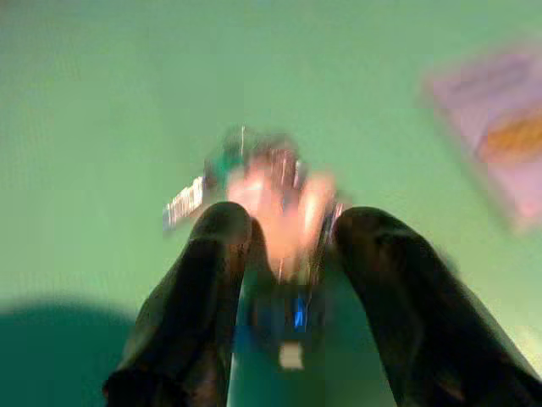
Measured in 3D, the distance from pixel (333, 110) to the pink fob at (284, 212) is 4.9 cm.
From where the picture was taken, the pink fob at (284, 212) is about 11.7 cm away.
Pixel (237, 286) and pixel (327, 150) are 6.9 cm apart.
From the camera's viewpoint, the closer of pixel (327, 150) and pixel (237, 286) is pixel (237, 286).
From the lens, pixel (333, 110) is about 13.7 cm away.
The distance between the camera and pixel (299, 220) comes out to 11.5 cm.
Pixel (455, 164) appears at a camera distance of 11.6 cm.
Pixel (440, 198) and pixel (455, 164) sit about 1.5 cm from each other.
